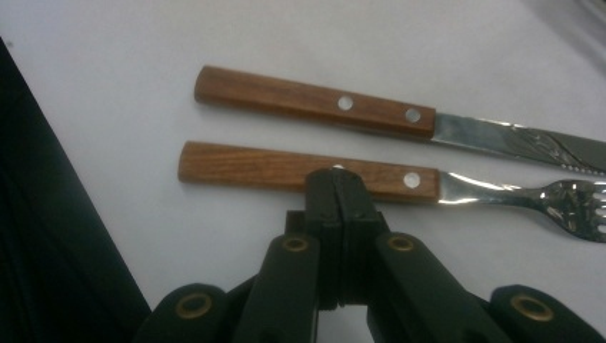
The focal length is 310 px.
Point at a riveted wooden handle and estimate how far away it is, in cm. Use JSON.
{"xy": [246, 90], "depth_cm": 12.6}
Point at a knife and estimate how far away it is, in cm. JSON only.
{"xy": [227, 87], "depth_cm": 12.6}
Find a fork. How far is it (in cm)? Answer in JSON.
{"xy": [569, 200], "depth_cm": 11.9}
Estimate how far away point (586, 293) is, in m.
0.114
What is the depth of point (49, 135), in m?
0.133
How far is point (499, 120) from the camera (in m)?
0.134
